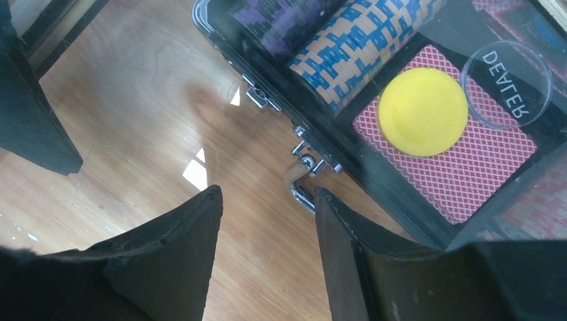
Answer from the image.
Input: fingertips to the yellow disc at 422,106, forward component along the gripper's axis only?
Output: ~42 mm
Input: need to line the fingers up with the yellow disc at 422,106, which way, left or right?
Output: Right
